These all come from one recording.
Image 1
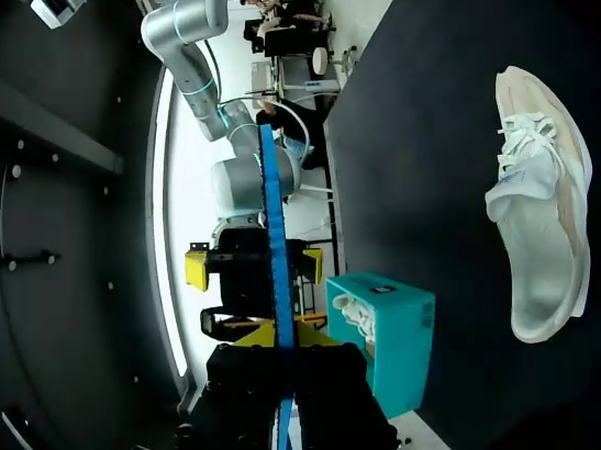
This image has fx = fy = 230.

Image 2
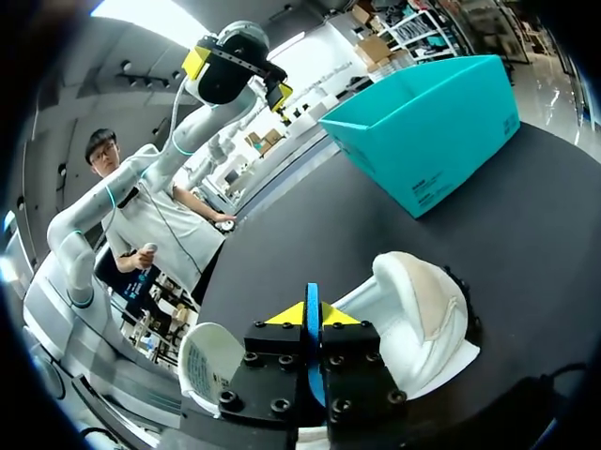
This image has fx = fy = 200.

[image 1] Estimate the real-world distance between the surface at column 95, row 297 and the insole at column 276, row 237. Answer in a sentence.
From the surface at column 95, row 297 to the insole at column 276, row 237 it is 3.21 meters.
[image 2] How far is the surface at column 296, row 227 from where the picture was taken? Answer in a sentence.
From the lens, the surface at column 296, row 227 is about 0.47 meters away.
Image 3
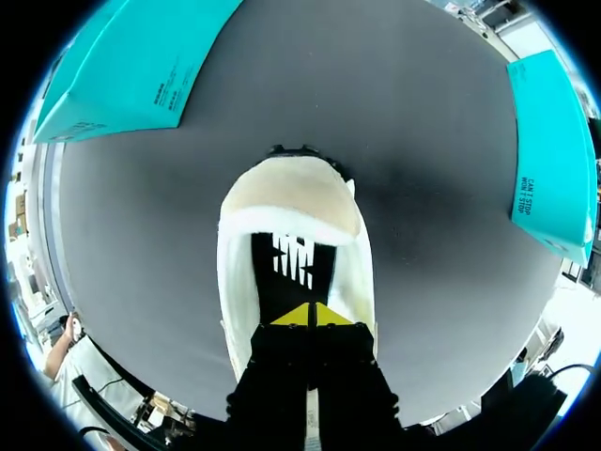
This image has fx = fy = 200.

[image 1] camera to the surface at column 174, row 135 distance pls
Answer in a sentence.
The depth at the surface at column 174, row 135 is 3.05 meters.
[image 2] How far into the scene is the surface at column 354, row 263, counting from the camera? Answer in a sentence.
The depth at the surface at column 354, row 263 is 0.27 meters.
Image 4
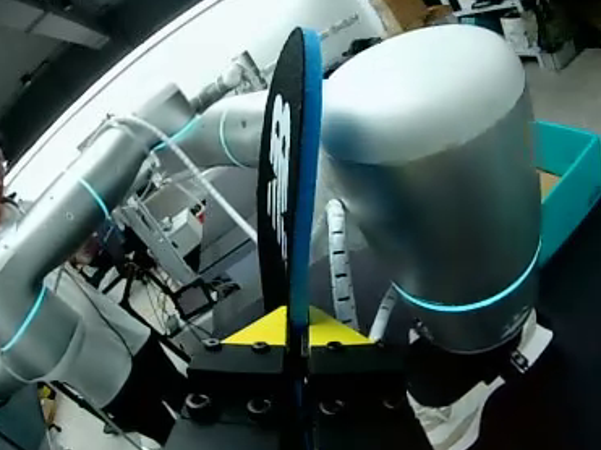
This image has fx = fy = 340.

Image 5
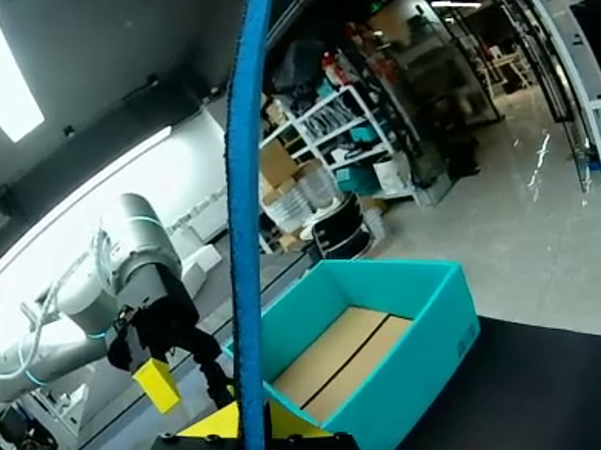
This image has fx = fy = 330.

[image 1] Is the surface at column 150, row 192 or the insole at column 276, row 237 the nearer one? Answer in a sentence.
Looking at the surface at column 150, row 192 and the insole at column 276, row 237, what sits nearer the lens is the insole at column 276, row 237.
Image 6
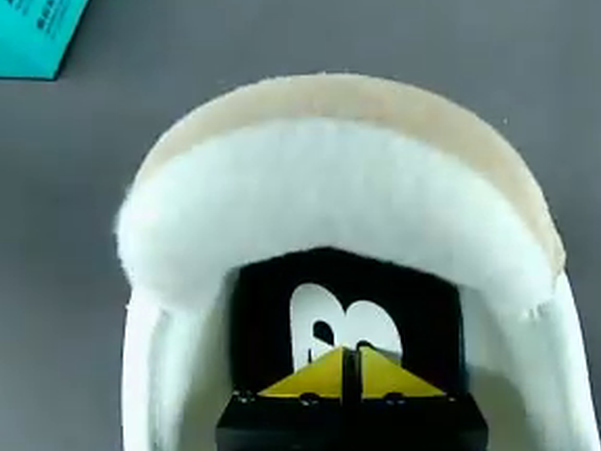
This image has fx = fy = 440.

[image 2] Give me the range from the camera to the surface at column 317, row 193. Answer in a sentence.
The surface at column 317, row 193 is at a depth of 0.52 meters.
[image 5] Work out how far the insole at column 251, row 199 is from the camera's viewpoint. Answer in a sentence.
From the lens, the insole at column 251, row 199 is about 0.08 meters away.
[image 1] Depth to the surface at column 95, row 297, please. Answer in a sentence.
The z-distance from the camera to the surface at column 95, row 297 is 1.91 meters.
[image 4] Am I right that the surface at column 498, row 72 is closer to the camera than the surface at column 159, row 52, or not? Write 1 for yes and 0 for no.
1
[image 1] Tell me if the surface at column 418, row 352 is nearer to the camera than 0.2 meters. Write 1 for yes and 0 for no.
0
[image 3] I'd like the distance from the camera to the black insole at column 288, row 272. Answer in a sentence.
The black insole at column 288, row 272 has a depth from the camera of 0.15 meters.
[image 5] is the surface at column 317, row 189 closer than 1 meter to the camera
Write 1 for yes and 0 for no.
0
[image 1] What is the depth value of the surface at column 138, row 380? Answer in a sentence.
The range from the camera to the surface at column 138, row 380 is 2.24 meters.
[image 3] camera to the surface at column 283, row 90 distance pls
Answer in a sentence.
Seen from the camera, the surface at column 283, row 90 lies at a depth of 0.14 meters.
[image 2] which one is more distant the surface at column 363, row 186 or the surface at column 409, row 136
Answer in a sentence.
Depth comparison of the surface at column 363, row 186 and the surface at column 409, row 136: the farther is the surface at column 363, row 186.
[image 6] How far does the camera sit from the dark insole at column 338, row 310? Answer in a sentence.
The image puts the dark insole at column 338, row 310 at a depth of 0.11 meters.
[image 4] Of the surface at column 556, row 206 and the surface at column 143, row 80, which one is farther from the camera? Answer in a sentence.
Of the pair the surface at column 143, row 80 and the surface at column 556, row 206, the one farther out is the surface at column 143, row 80.
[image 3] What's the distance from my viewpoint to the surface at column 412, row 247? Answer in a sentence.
Seen from the camera, the surface at column 412, row 247 lies at a depth of 0.18 meters.
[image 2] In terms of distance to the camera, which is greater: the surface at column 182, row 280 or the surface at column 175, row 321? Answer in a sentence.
Comparing how far the surface at column 182, row 280 and the surface at column 175, row 321 are from the camera, the farther is the surface at column 175, row 321.
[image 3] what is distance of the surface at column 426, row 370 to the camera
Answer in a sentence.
The depth of the surface at column 426, row 370 is 0.24 meters.
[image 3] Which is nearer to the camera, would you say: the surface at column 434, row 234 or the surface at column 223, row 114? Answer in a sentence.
The surface at column 434, row 234 and the surface at column 223, row 114 differ in depth, and the closer of them is the surface at column 223, row 114.
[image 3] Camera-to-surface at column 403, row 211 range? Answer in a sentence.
The distance from the camera to the surface at column 403, row 211 is 0.17 meters.
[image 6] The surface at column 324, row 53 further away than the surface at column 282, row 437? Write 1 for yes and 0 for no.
1
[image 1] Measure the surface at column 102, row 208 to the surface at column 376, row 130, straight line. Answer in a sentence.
Measured point to point, the surface at column 102, row 208 and the surface at column 376, row 130 are 3.33 meters apart.
